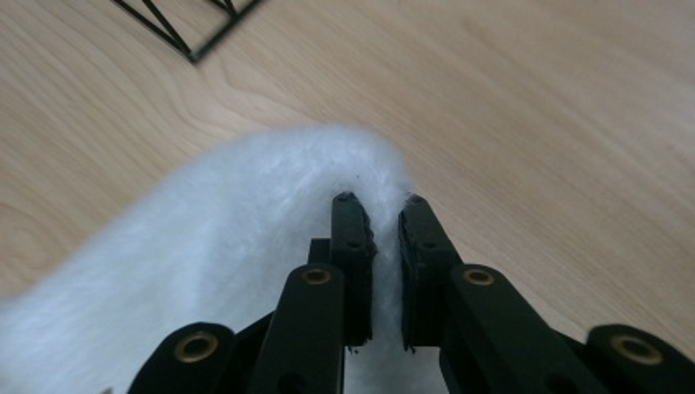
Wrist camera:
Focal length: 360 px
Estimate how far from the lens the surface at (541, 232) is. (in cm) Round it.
about 16 centimeters
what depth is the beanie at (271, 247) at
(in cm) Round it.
about 15 centimeters
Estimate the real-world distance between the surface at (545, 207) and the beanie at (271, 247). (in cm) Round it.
about 12 centimeters
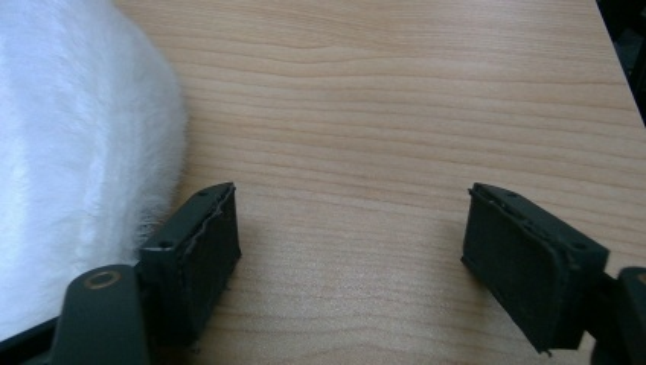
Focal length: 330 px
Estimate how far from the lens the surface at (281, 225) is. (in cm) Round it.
about 11 centimeters
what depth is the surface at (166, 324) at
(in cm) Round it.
about 6 centimeters
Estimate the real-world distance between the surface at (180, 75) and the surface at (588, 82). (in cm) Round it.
about 18 centimeters
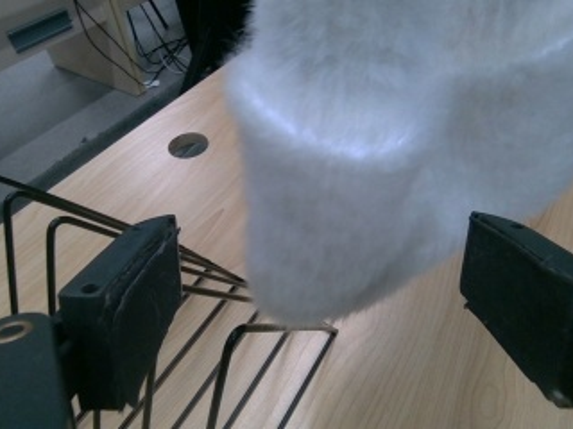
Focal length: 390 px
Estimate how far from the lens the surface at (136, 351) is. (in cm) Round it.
about 8 centimeters
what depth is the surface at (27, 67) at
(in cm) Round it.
about 181 centimeters
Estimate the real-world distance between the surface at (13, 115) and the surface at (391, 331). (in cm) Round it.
about 180 centimeters
